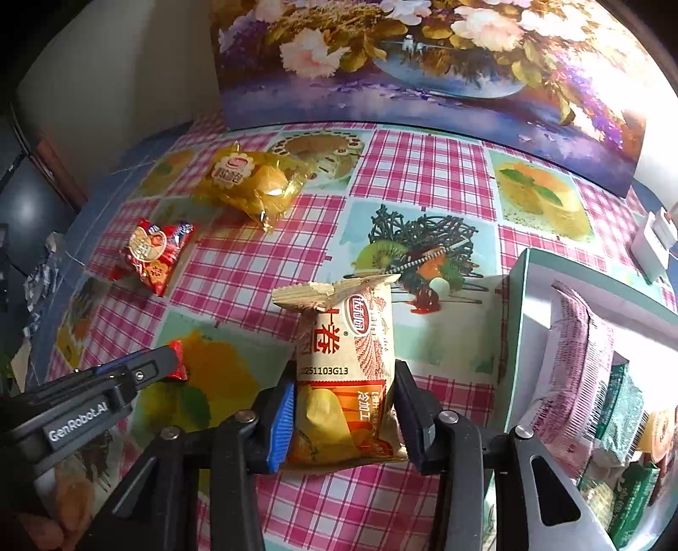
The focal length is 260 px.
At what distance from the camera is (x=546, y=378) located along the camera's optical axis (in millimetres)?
101

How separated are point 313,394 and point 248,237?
0.496 ft

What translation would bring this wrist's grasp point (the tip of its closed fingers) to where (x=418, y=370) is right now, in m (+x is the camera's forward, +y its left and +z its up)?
(0.010, -0.041, -0.004)

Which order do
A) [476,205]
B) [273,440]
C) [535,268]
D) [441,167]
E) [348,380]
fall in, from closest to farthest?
[273,440] < [348,380] < [535,268] < [476,205] < [441,167]

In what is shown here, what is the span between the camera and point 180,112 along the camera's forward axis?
38.6 cm

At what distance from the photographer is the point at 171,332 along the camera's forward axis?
17.1 centimetres

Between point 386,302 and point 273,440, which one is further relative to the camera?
point 386,302

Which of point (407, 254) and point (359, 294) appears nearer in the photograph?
point (359, 294)

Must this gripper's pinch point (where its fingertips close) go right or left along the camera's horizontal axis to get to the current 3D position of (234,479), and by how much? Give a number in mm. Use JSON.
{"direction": "left", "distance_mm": 28}

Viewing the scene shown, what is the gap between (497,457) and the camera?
6.3 centimetres

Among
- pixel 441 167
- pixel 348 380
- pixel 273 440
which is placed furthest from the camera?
pixel 441 167

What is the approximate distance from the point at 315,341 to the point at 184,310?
0.14 meters

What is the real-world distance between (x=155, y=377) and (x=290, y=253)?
128 millimetres

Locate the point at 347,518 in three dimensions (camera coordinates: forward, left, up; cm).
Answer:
(10.5, -0.2, -12.1)

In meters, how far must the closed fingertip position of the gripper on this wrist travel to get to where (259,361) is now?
0.06

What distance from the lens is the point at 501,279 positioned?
0.16 meters

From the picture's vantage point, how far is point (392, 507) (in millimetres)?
106

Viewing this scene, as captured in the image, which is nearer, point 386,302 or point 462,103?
point 386,302

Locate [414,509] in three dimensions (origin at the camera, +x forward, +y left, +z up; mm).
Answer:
(103, -39, -115)

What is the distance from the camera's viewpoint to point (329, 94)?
24.4cm

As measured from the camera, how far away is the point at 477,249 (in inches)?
6.61

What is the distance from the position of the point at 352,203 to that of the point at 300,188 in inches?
1.76

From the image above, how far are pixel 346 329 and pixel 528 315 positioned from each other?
0.12 m

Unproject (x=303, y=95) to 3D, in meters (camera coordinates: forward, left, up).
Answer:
(0.251, 0.051, 0.255)

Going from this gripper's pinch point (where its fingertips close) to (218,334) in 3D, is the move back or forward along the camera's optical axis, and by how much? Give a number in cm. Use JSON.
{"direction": "forward", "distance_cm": 3.6}

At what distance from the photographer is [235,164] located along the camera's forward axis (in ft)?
0.58

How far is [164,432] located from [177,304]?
146 millimetres
